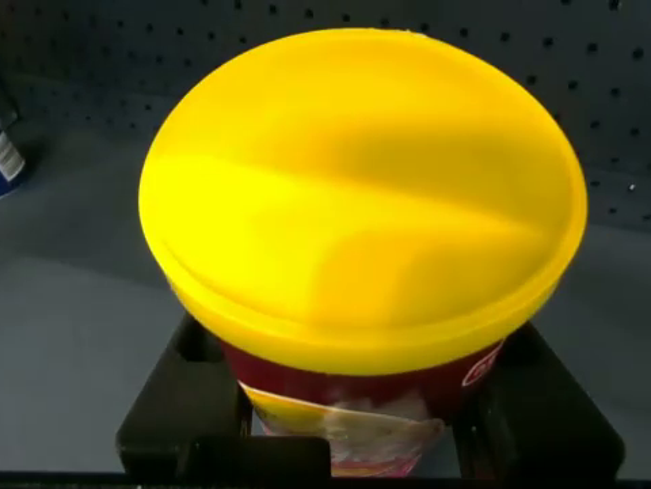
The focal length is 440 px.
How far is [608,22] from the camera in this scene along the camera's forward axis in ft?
0.892

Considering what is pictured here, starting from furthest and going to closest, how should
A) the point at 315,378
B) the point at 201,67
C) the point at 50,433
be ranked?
the point at 201,67, the point at 50,433, the point at 315,378

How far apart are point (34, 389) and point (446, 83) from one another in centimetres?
29.8

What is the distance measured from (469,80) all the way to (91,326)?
0.296 metres

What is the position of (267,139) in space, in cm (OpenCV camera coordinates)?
(-0.9, -1.6, 7.0)

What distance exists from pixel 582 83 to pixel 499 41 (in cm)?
6.2

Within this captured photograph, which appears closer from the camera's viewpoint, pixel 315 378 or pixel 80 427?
pixel 315 378

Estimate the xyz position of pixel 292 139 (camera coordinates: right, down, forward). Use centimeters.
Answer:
(-0.5, -1.6, 7.0)

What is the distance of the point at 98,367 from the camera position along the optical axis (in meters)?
0.276

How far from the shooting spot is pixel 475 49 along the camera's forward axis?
0.987 ft

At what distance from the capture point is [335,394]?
6.4 cm

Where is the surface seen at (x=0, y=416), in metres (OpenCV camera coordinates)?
(-0.191, 0.101, 0.254)

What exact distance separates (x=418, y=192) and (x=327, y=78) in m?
0.028

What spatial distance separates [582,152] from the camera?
334 mm

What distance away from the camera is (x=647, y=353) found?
0.291 meters

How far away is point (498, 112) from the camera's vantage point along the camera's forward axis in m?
0.073

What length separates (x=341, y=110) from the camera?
7.3 centimetres

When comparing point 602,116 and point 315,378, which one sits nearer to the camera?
point 315,378

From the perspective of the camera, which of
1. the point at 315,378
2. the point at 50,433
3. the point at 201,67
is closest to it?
the point at 315,378

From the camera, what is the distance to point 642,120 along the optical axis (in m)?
0.308

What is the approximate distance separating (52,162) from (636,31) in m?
0.458

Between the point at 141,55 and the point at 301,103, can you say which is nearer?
the point at 301,103

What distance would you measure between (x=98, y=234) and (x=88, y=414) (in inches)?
5.82
